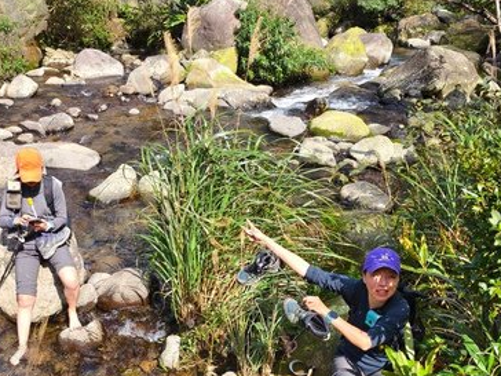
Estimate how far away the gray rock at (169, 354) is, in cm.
405.9
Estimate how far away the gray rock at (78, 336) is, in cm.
444.9
